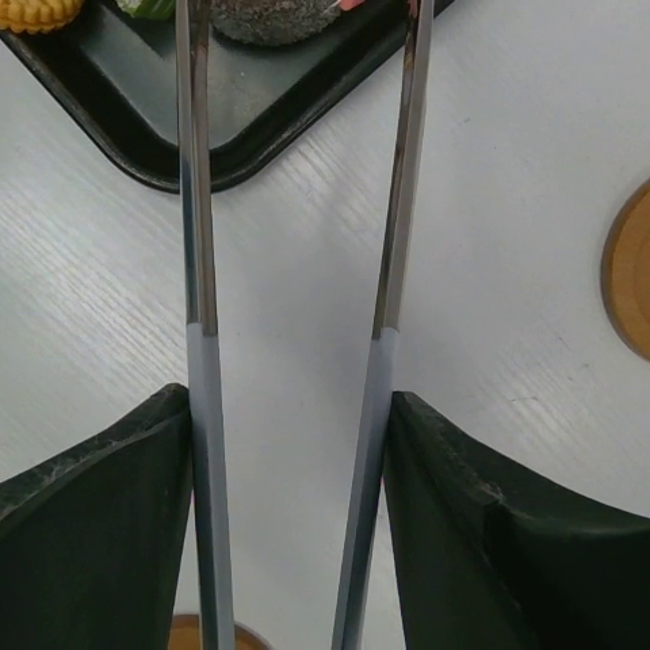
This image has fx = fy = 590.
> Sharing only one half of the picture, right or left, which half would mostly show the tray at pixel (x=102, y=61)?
left
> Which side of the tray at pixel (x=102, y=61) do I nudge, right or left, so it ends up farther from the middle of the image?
right
